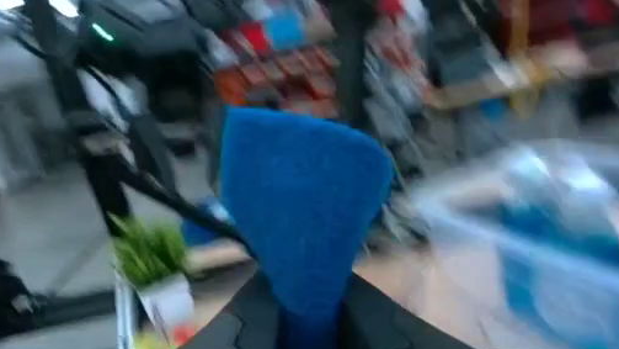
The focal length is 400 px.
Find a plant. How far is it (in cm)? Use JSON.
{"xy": [150, 252], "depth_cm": 51.5}
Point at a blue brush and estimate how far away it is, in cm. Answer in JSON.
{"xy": [307, 170], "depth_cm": 7.6}
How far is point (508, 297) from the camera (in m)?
0.390
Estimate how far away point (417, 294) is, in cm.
48.2
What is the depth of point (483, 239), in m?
0.306
